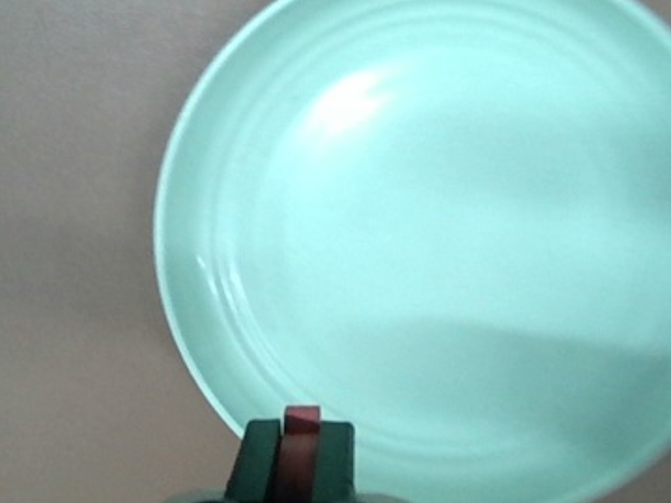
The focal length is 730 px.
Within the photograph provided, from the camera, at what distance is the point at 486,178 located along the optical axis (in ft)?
0.84

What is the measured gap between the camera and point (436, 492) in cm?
27.1

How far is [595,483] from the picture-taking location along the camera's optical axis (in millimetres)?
254

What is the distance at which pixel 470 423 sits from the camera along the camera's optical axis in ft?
0.90

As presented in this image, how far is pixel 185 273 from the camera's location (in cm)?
26.3

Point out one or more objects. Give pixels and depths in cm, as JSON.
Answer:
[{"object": "red letter", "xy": [301, 423], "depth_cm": 15.7}]

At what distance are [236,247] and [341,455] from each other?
13.6 centimetres

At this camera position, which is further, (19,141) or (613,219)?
(19,141)

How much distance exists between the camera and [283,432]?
0.16 metres

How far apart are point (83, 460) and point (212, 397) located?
0.275ft

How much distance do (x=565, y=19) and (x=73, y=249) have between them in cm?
20.2

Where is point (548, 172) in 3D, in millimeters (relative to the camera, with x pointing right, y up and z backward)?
(75, 28, -252)

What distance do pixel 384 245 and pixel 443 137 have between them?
0.04 meters

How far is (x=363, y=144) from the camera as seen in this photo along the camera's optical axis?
25.9 cm

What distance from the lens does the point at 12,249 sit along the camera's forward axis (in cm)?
29.2

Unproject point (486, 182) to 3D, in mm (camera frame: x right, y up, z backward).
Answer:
(54, 25, -256)

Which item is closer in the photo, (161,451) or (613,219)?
(613,219)

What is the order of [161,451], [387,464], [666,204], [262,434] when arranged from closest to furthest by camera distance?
1. [262,434]
2. [666,204]
3. [387,464]
4. [161,451]
